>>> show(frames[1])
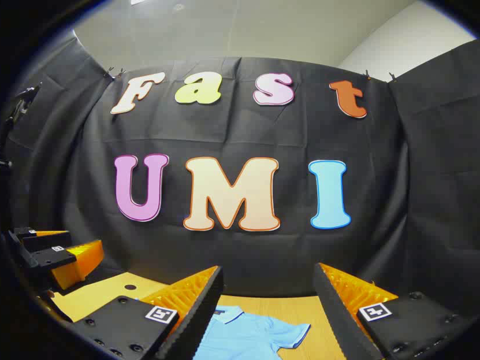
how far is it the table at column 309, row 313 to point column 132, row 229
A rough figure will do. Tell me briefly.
approx 74 centimeters
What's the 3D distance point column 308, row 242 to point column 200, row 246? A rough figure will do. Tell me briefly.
My estimate is 40 centimeters.
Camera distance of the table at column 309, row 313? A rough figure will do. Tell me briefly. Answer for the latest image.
Roughly 44 centimeters.
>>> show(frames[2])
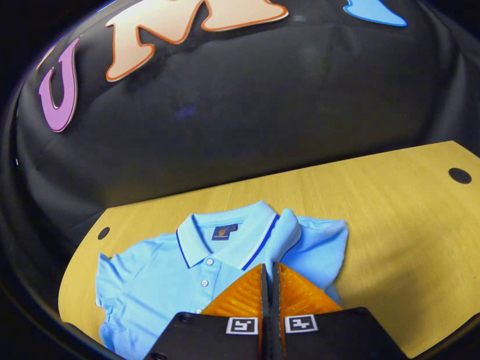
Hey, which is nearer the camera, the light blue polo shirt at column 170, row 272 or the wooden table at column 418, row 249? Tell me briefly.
The closer one is the wooden table.
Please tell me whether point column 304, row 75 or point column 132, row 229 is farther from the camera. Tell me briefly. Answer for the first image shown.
Point column 304, row 75 lies farther out.
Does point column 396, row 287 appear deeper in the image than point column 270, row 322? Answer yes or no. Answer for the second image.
yes
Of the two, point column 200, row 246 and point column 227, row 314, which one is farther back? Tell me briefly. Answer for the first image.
It's point column 200, row 246.
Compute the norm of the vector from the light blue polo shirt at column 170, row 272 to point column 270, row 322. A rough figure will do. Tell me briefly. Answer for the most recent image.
Close to 22 centimeters.
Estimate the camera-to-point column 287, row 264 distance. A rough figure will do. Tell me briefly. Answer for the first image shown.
Its depth is about 61 centimeters.
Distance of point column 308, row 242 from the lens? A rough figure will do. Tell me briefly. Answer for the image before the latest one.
That's 61 centimeters.
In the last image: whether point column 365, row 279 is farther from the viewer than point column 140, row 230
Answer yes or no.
no
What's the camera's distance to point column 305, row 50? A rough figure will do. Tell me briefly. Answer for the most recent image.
It's 22 centimeters away.
